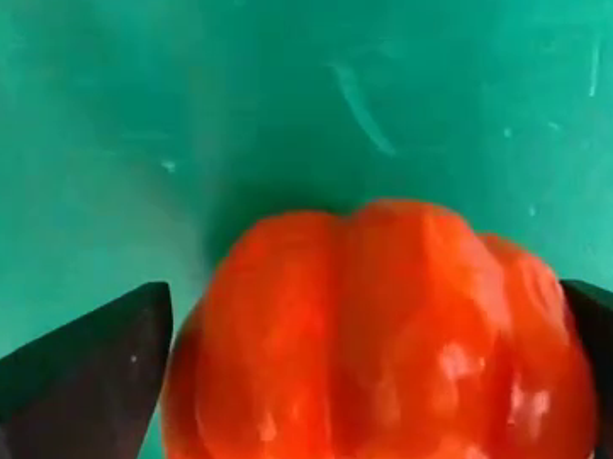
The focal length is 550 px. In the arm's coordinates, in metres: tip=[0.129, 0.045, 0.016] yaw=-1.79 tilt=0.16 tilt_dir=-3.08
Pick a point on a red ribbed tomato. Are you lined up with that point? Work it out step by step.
Red ribbed tomato: pixel (381, 362)
Spot straight below the gripper: (374, 303)
Error right in the image: about -0.003 m
Error up in the image: about 0.013 m (as if seen from straight overhead; perspective puts the point's pixel below the landing spot)
Image right, in the arm's axes = (cos(yaw), sin(yaw)) = (cos(-1.79), sin(-1.79)) = (-0.217, -0.976)
Image up, in the arm's axes = (-sin(yaw), cos(yaw)) = (0.976, -0.217)
Move = error right * image right + error up * image up = -0.003 * (-0.217, -0.976) + 0.013 * (0.976, -0.217) = (0.013, 0.000) m
Goal = tip + move = (0.129, 0.045) + (0.013, 0.000) = (0.142, 0.045) m
Distance to move = sqrt(0.013^2 + 0.000^2) = 0.013 m
Lined up (within 0.02 m)? 0.013 < 0.02, so yes
